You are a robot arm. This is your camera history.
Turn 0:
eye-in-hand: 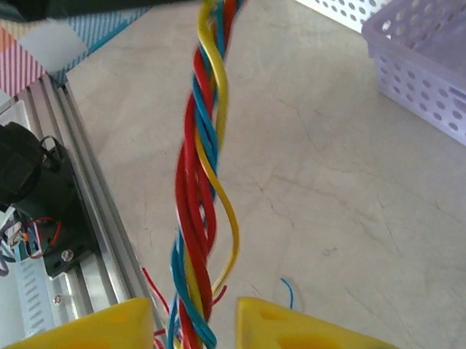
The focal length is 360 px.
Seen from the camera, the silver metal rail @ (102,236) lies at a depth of 16.3 inches.
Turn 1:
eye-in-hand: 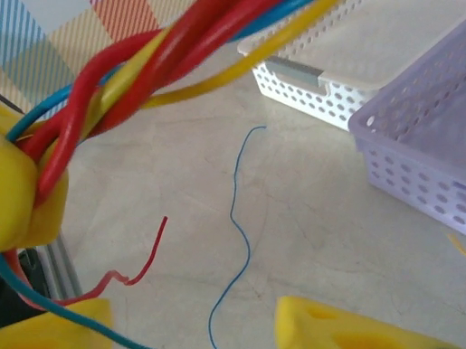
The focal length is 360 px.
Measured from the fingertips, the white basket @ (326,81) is 12.6 inches away.
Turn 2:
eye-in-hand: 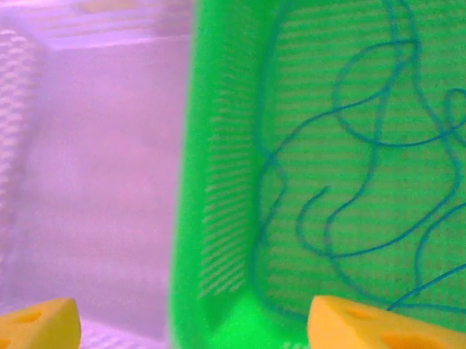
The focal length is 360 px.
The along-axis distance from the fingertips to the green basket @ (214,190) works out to 6.1 inches.
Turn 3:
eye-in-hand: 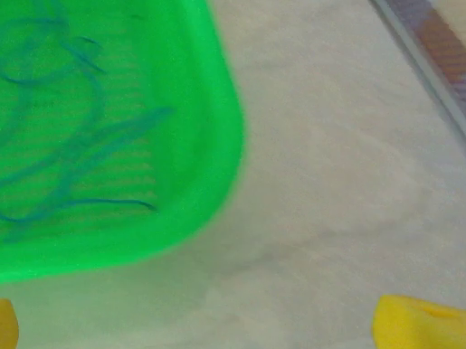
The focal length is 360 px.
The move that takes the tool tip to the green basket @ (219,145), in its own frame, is 0.5 inches right, 0.7 inches up and 3.2 inches forward.
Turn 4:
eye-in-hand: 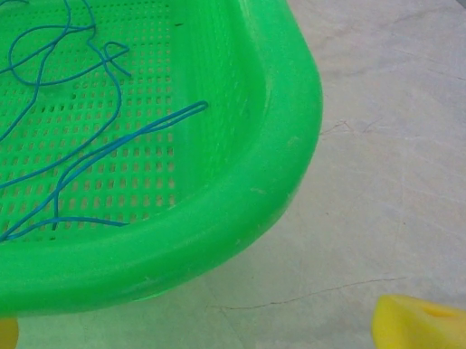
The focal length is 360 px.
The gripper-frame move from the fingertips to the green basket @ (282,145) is 0.8 inches right, 1.7 inches up and 0.4 inches forward.
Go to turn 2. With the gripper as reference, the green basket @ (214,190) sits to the right.
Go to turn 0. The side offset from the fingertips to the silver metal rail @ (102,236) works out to 4.0 inches left.
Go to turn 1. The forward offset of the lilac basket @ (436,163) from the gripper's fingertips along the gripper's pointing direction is 6.2 inches.
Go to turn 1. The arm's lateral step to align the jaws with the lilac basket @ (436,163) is 6.7 inches right.
